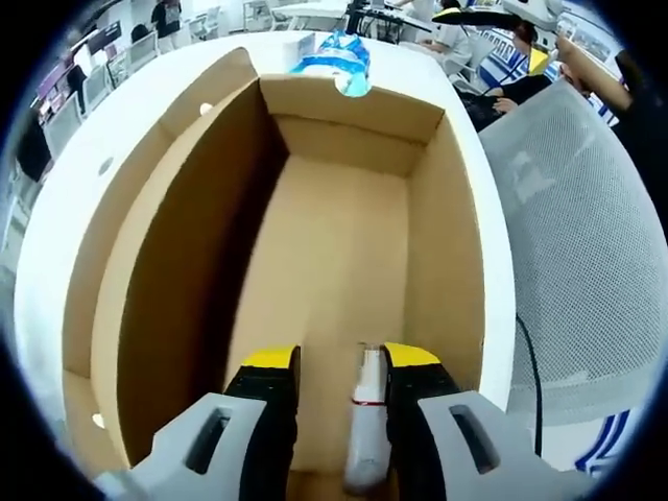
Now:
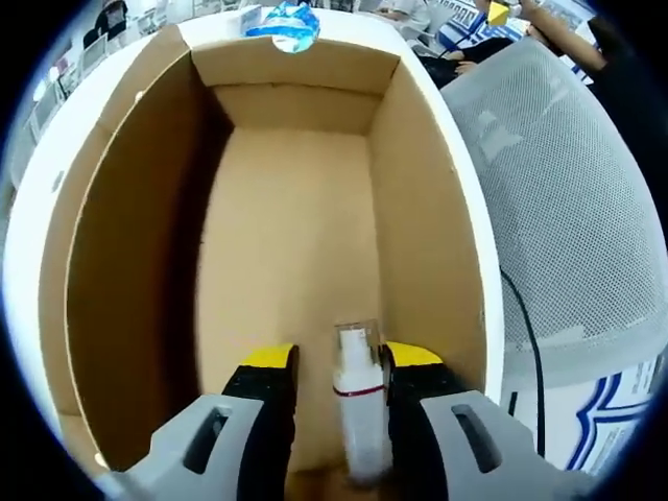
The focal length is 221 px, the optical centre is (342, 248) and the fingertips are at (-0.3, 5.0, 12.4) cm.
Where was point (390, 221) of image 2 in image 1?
[421, 257]
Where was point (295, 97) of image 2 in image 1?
[349, 136]
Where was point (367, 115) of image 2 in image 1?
[411, 160]
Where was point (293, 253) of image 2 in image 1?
[331, 275]
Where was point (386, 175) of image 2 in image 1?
[422, 217]
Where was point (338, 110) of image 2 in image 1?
[386, 152]
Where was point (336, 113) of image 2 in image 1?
[384, 155]
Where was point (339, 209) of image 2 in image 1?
[377, 242]
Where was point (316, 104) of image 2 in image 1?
[367, 145]
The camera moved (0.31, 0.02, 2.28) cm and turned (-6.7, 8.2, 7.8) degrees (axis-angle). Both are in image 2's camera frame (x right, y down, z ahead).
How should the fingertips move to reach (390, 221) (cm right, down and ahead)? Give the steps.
In image 1: (421, 257)
Lens distortion: small
Corrected for the turn = (421, 257) rotated by (6.7, -8.2, -7.8) degrees = (386, 223)
Disparity in x = 386 - 390 = -4 px, too small to triangulate
Depth ~ 13.8 cm
Right of the camera = (x - centre x) * depth / focal length = (390 - 342) * 13.8 / 221 = 3.0 cm
Down from the camera = (y - centre y) * depth / focal length = (221 - 248) * 13.8 / 221 = -1.7 cm
Offset = (right, down, depth) - fingertips = (3.0, -1.7, 13.8) - (-0.3, 5.0, 12.4) = (3.3, -6.7, 1.4) cm
Is that point where the fingertips would close? no
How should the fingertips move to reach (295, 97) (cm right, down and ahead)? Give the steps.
In image 1: (349, 136)
Lens distortion: too large to triangulate
Depth ~ 14.0 cm
Right of the camera ~ -3.6 cm
Down from the camera ~ -11.7 cm
Offset = (right, down, depth) - fingertips = (-3.6, -11.7, 14.0) - (-0.3, 5.0, 12.4) = (-3.3, -16.7, 1.6) cm
Is that point where the fingertips would close? no
